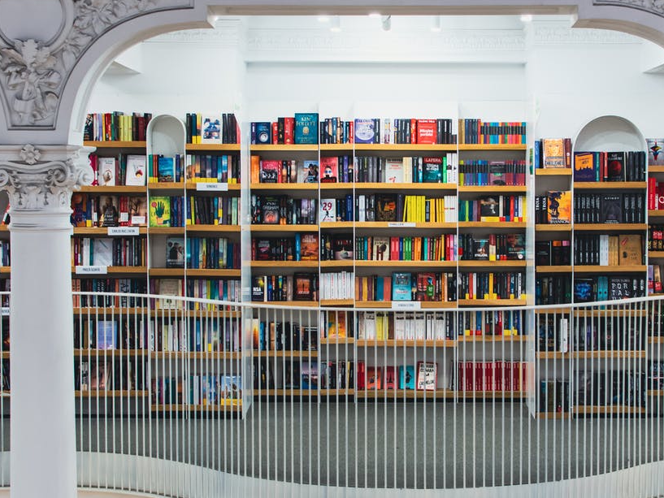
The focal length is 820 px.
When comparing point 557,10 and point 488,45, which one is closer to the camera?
point 557,10

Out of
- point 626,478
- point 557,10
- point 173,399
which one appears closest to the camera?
point 557,10

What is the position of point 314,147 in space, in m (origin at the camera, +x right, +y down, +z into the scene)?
(-0.15, -0.85, 6.91)

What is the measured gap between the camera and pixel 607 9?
399cm

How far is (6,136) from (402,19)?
3.92 m

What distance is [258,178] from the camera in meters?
7.03

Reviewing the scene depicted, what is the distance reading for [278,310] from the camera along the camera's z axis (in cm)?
725

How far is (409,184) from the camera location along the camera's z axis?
6.83 m

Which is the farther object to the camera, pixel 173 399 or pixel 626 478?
pixel 173 399

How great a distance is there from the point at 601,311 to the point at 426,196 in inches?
68.6

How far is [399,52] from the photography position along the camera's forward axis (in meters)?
7.21

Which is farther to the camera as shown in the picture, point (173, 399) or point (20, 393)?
point (173, 399)

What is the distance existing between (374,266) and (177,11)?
331 cm

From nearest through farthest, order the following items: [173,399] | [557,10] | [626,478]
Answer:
[557,10] < [626,478] < [173,399]

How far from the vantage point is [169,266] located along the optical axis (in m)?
6.99

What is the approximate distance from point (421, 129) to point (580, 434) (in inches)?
109

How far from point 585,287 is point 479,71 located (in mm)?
2137

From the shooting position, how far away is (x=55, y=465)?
4388 mm

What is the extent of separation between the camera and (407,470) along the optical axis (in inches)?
212

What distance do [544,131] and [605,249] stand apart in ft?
3.62

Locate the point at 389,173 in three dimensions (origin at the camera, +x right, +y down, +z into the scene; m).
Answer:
(0.49, -0.64, 6.94)

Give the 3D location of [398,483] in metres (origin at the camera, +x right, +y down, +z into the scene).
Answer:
(0.44, 1.54, 5.36)

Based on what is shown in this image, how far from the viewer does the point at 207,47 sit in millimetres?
7073
